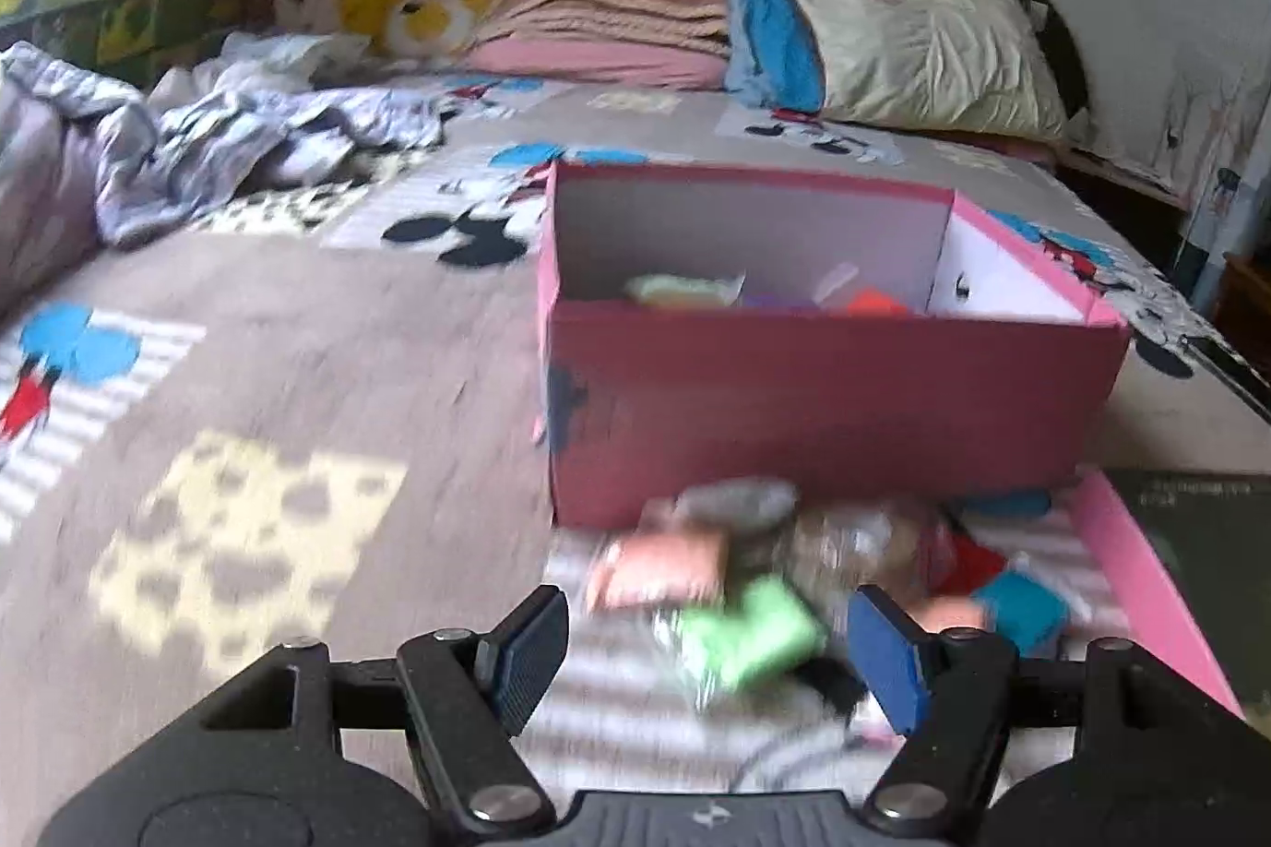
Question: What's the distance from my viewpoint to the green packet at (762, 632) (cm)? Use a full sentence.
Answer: The depth of the green packet at (762, 632) is 24.2 centimetres.

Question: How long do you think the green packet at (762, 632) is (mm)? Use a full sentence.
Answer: The real-world length of the green packet at (762, 632) comes to approximately 53 millimetres.

